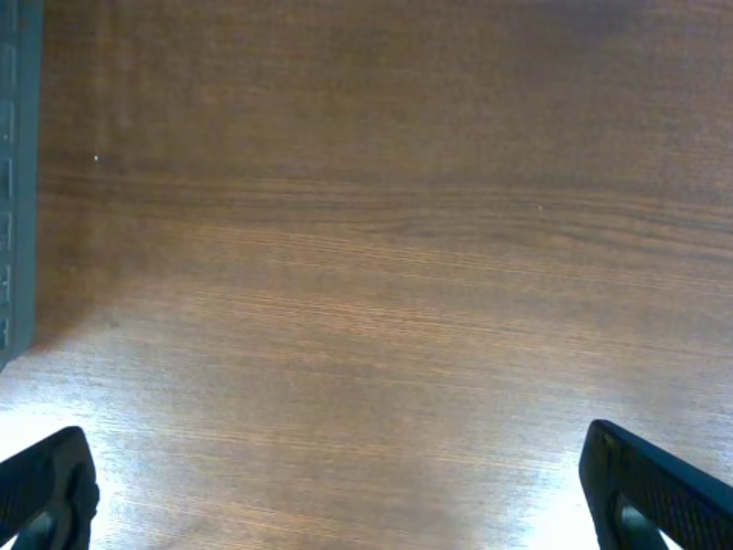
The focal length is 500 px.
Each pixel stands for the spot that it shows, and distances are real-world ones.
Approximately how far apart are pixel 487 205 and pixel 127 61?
11.44 inches

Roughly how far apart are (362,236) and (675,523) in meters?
0.308

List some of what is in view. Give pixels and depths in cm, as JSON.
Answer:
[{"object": "brown wooden table", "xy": [355, 275], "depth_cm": 37.2}]

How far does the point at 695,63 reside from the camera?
1.172 feet

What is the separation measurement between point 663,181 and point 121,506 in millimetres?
483

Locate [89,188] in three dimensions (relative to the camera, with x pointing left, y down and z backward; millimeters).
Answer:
(214, -67, -371)

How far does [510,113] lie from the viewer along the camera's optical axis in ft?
1.187

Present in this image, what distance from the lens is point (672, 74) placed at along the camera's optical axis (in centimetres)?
35.8

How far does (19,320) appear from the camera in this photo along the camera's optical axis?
0.354 meters

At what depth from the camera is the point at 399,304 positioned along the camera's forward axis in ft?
1.223

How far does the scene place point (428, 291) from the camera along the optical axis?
0.372 m

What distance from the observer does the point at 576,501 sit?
0.380 metres

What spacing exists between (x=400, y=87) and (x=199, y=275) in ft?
0.674

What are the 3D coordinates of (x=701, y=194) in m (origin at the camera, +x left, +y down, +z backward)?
(-0.238, -0.057, -0.363)

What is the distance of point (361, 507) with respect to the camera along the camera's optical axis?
0.384 meters
